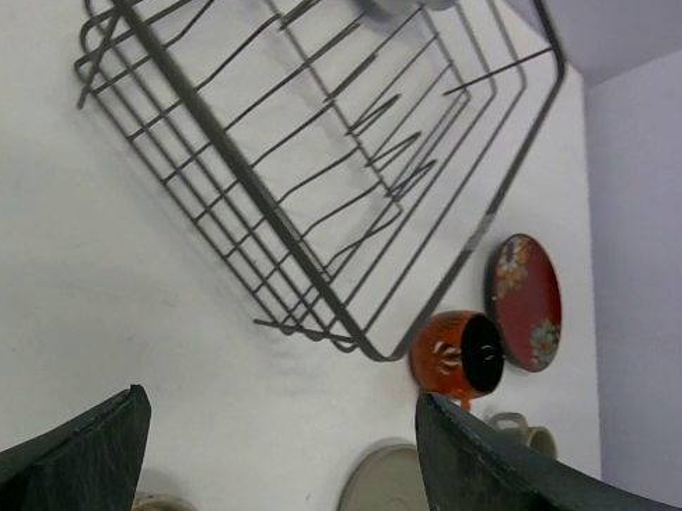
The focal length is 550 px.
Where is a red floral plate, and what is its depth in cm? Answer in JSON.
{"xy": [523, 286], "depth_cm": 64.3}
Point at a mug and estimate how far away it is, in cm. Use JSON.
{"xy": [458, 352], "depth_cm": 46.2}
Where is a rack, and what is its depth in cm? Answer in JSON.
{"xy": [342, 150], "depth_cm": 46.4}
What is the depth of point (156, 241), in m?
0.349
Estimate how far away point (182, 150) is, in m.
0.365
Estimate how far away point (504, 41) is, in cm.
67.9
